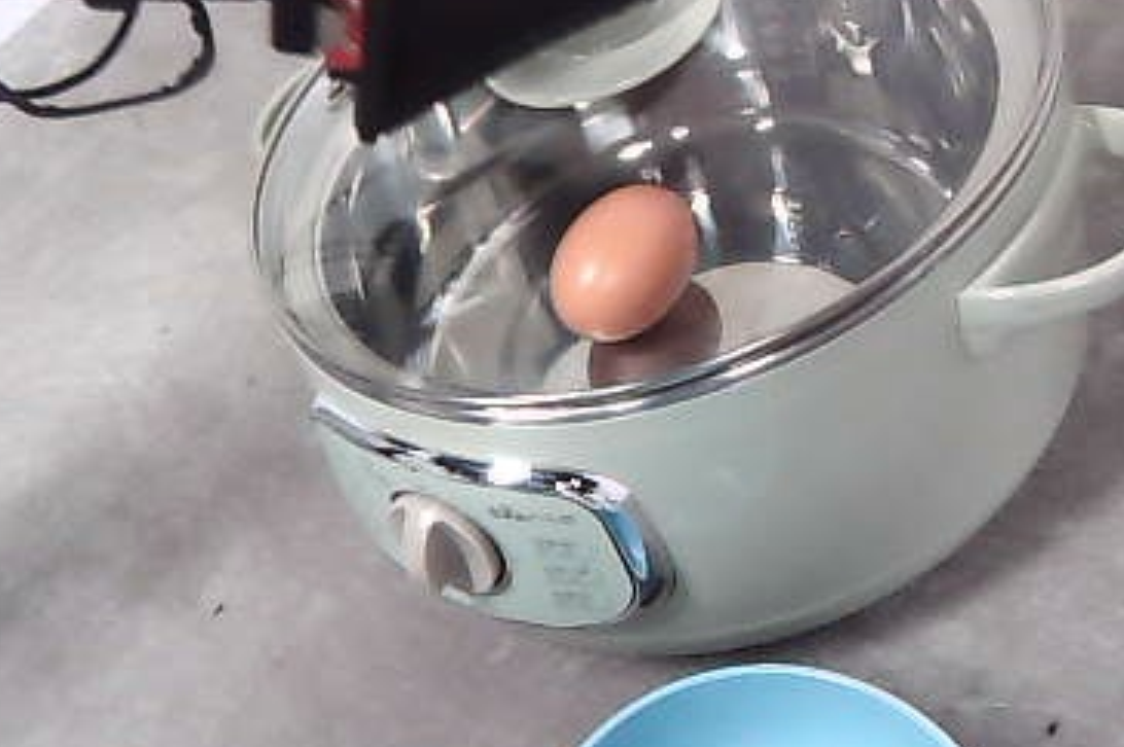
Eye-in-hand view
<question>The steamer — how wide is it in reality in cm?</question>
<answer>23.6 centimeters</answer>
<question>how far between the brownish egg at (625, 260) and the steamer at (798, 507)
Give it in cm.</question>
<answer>12.1 centimeters</answer>
